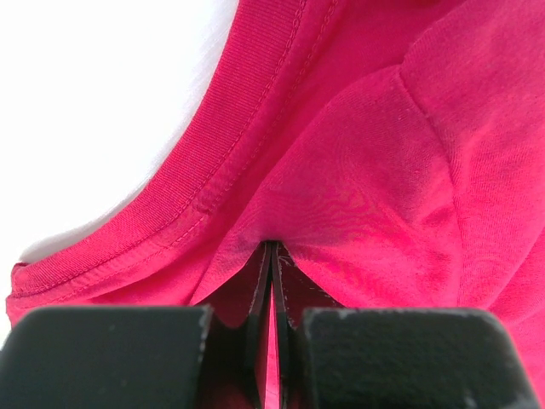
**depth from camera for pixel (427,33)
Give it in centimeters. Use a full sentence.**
The distance from the camera to pixel (427,33) is 10.4cm.

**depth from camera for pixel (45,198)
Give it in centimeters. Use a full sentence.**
The distance from the camera to pixel (45,198) is 15.3cm.

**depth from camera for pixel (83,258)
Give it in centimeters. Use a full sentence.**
The distance from the camera to pixel (83,258) is 16.1cm.

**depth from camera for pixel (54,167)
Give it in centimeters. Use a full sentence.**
The distance from the camera to pixel (54,167) is 14.3cm.

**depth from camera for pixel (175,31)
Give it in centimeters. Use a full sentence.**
The distance from the camera to pixel (175,31) is 11.0cm.

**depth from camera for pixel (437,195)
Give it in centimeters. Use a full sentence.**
The distance from the camera to pixel (437,195) is 12.9cm.

